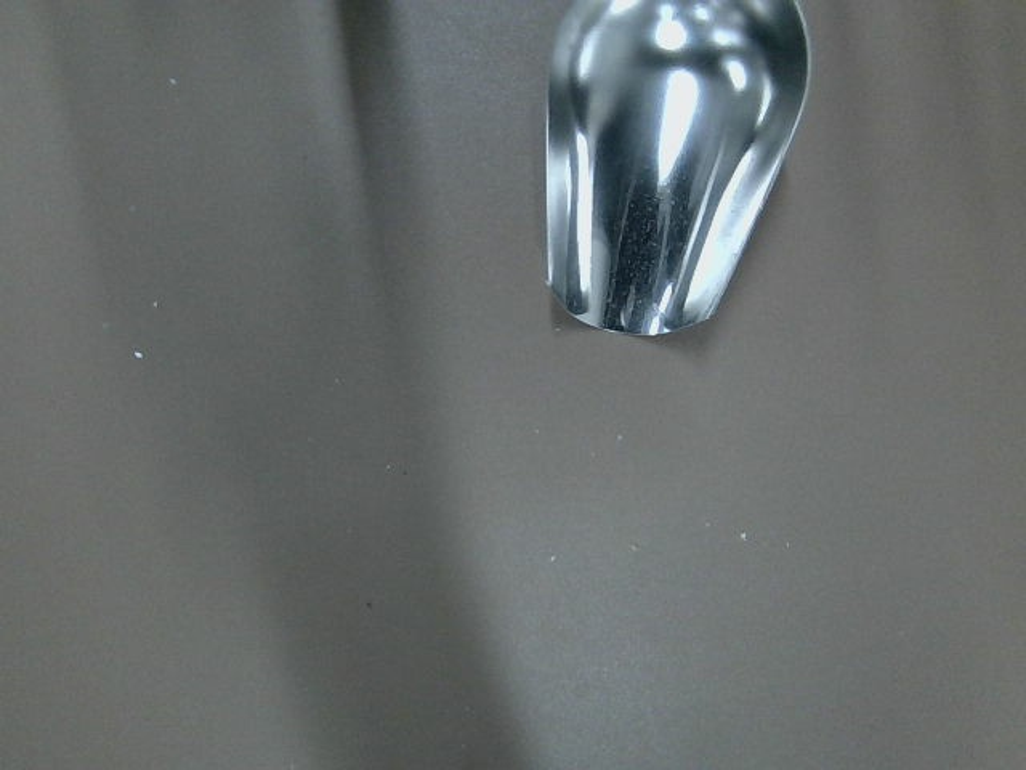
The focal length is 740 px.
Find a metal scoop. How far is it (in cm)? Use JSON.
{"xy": [674, 159], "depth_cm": 29.3}
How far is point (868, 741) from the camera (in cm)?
32.7
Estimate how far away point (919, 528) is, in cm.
32.3
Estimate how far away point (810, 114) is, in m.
0.315
